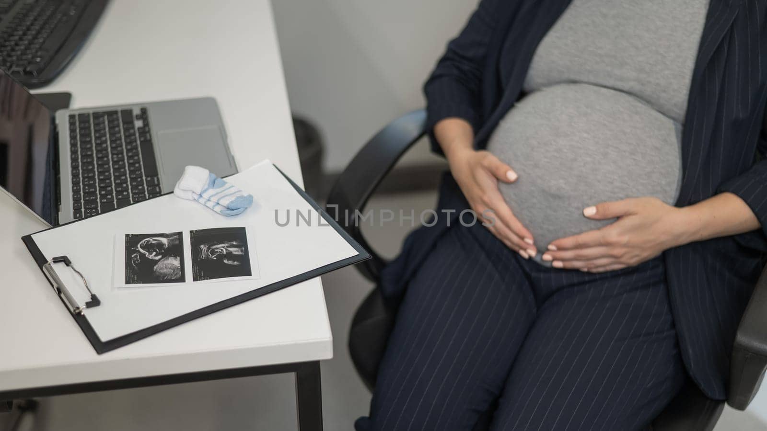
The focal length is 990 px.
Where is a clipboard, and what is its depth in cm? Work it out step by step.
Position in the image: (104, 298)
Edge pixels: (55, 289), (347, 234)
Apparent size = √((347 − 55)² + (289 − 234)²) = 297 px
Real size ≈ 28.1 cm
Distance from the camera = focal length × real size / apparent size = 990 × 28.1 / 297 = 93.7 cm
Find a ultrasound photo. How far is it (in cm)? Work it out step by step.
Position in the image: (219, 254)
Edge pixels: (191, 254), (249, 253)
Apparent size = √((249 − 191)² + (254 − 253)²) = 58 px
Real size ≈ 5.7 cm
Distance from the camera = focal length × real size / apparent size = 990 × 5.7 / 58 = 97.3 cm
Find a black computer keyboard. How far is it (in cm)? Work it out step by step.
Position in the image: (111, 161)
Edge pixels: (105, 211), (117, 110)
Apparent size = √((117 − 105)² + (211 − 110)²) = 102 px
Real size ≈ 11.3 cm
Distance from the camera = focal length × real size / apparent size = 990 × 11.3 / 102 = 109.7 cm
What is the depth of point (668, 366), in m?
1.11
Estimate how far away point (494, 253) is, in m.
1.24
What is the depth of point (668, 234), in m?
1.13
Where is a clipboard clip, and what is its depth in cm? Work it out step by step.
Position in the image: (63, 288)
Edge pixels: (48, 261), (86, 307)
Apparent size = √((86 − 48)² + (307 − 261)²) = 60 px
Real size ≈ 5.6 cm
Distance from the camera = focal length × real size / apparent size = 990 × 5.6 / 60 = 92.4 cm
